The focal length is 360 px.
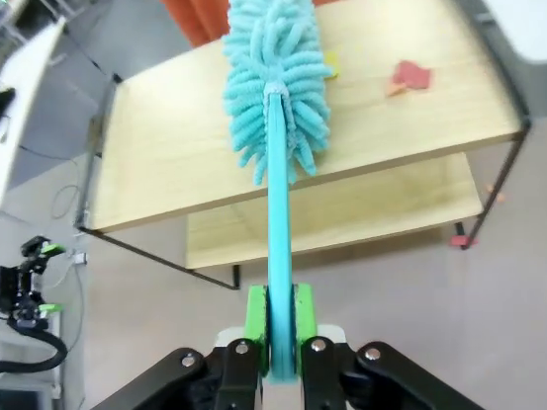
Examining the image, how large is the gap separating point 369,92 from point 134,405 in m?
0.273

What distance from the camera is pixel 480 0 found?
2.276ft

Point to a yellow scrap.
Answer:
(330, 61)

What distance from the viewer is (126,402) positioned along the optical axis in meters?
0.079

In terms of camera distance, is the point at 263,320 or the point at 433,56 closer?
the point at 263,320

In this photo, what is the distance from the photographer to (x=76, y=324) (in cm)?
181.9

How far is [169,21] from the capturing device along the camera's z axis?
257.7cm

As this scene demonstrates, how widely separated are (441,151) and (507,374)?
1.371ft

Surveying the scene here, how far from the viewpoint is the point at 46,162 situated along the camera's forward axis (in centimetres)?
252.5

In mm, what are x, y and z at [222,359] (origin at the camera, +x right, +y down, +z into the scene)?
(-16, 48, 104)

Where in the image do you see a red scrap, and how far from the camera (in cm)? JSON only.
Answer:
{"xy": [408, 78], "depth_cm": 26.5}

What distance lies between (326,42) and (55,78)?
375.3 centimetres

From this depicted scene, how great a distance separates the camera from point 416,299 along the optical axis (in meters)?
0.516

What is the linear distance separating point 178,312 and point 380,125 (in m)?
0.537

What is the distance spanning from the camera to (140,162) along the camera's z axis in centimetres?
34.0

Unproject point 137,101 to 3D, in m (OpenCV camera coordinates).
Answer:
(-0.157, -0.121, 0.383)

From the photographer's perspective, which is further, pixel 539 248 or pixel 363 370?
pixel 539 248

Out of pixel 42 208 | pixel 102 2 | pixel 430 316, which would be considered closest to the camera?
pixel 430 316

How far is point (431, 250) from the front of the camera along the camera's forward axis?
53.4 centimetres
